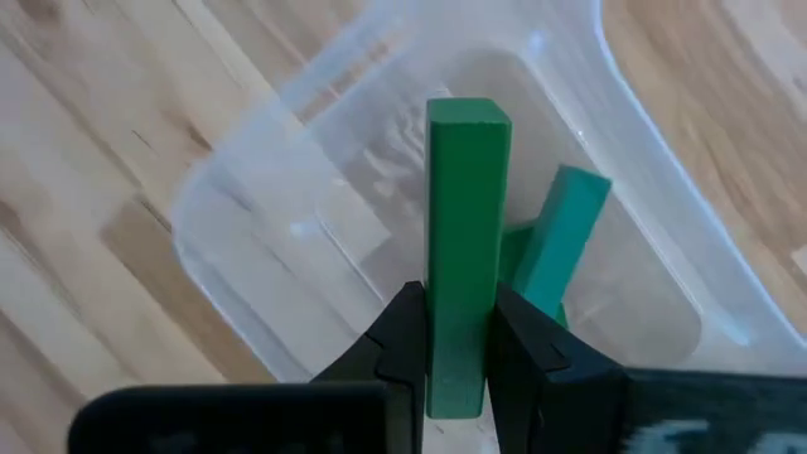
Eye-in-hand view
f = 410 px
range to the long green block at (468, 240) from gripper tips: 3.5 cm
